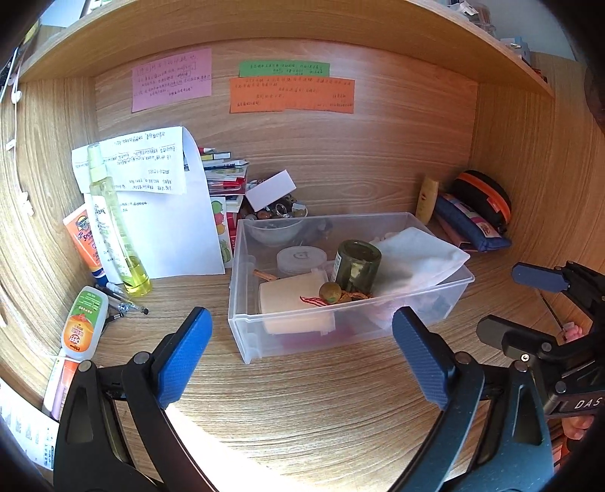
Input: Is it correct to say that the round white lid sits nearer to the camera than the dark green jar?
Output: No.
Input: Towing the dark green jar and the round white lid away from the lens together, is the round white lid the trailing one?
Output: No.
